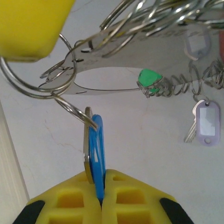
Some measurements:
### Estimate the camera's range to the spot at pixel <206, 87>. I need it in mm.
The spot at pixel <206, 87> sits about 199 mm away.

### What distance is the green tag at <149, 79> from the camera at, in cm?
About 23.4 cm from the camera.

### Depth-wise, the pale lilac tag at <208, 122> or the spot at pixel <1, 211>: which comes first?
The closer one is the pale lilac tag at <208, 122>.

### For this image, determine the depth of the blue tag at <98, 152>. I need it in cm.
It's 6.4 cm away.

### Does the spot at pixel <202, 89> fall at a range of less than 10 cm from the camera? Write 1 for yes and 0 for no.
0

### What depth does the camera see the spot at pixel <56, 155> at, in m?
0.400 m from the camera.

